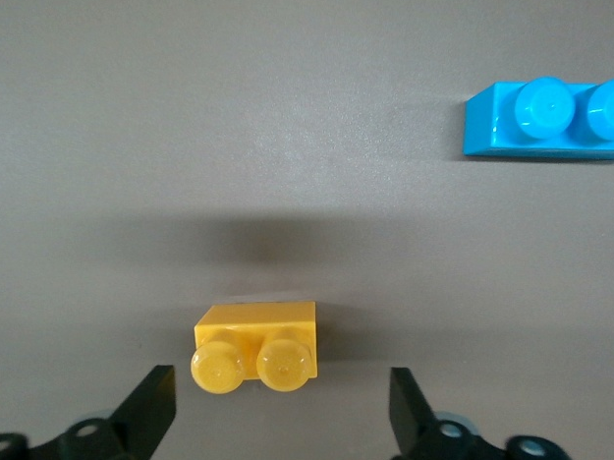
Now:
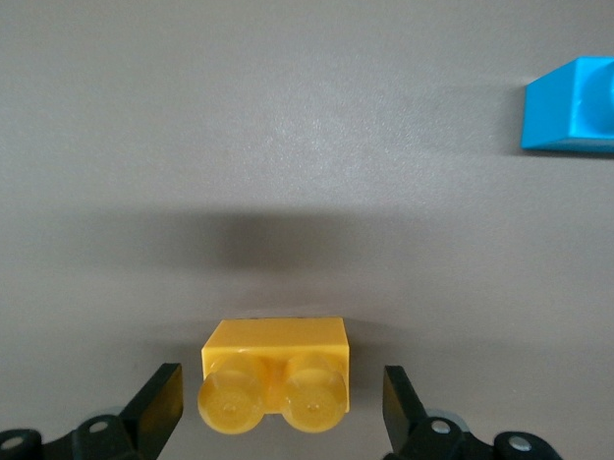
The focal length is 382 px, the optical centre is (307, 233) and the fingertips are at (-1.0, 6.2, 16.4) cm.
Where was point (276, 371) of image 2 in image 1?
[256, 342]
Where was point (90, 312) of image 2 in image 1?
[100, 300]
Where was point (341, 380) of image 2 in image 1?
[307, 349]
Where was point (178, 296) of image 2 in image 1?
[175, 285]
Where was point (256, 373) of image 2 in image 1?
[239, 345]
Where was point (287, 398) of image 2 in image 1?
[263, 363]
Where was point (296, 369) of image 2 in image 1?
[270, 340]
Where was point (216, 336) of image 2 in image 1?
[207, 317]
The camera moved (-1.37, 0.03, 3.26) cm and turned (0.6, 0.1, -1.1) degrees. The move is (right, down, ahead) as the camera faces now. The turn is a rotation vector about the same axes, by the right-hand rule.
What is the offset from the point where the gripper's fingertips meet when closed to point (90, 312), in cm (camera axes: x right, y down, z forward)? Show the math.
In image 1: (100, 300)
Lens distortion: small, but the parallax is too slight for a reliable depth
Depth by eye ≈ 18.9 cm
Right of the camera = (x − centre x) × depth ÷ focal length = (90 − 307) × 18.9 ÷ 382 = -10.7 cm
Down from the camera = (y − centre y) × depth ÷ focal length = (312 − 233) × 18.9 ÷ 382 = 3.9 cm
From the fingertips = (right, down, depth) − fingertips = (-10.7, 3.9, 18.9) − (-1.0, 6.2, 16.4) = (-9.7, -2.3, 2.5) cm
Between the fingers? no
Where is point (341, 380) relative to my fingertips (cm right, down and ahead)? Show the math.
In image 1: (307, 349)
Lens distortion: small
With the camera's turn undone = (307, 349) rotated by (-0.6, -0.1, 1.1) degrees = (304, 353)
Disparity in x = 304 − 341 = -37 px
Pixels from centre = 304 − 307 = -3 px
Depth = (focal length × move right − pixels from centre × move ahead) ÷ disparity = (382 × (-1.37) − (-3) × 3.26) ÷ (-37) = (-523.34 − (-9.78)) ÷ (-37) = -513.56 ÷ (-37) = 13.9 cm
Right of the camera = (x − centre x) × depth ÷ focal length = (341 − 307) × 13.9 ÷ 382 = 1.2 cm
Down from the camera = (y − centre y) × depth ÷ focal length = (380 − 233) × 13.9 ÷ 382 = 5.3 cm
From the fingertips = (right, down, depth) − fingertips = (1.2, 5.3, 13.9) − (-1.0, 6.2, 16.4) = (2.2, -0.9, -2.5) cm
Between the fingers? maybe
